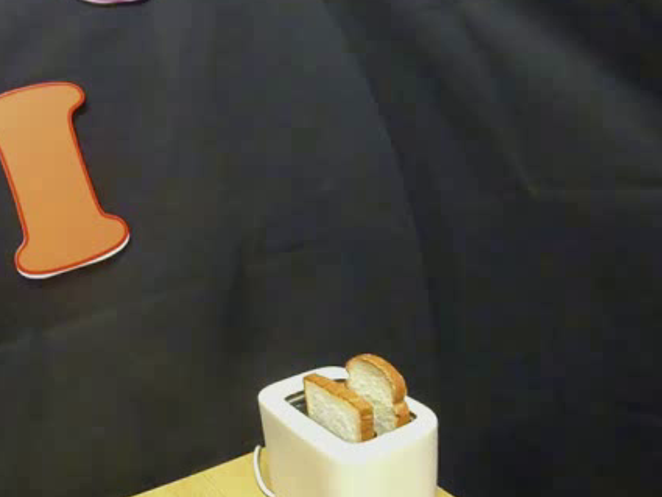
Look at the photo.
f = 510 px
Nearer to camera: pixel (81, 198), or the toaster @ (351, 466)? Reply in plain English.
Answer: Comparing how far pixel (81, 198) and the toaster @ (351, 466) are from the camera, the nearer is the toaster @ (351, 466).
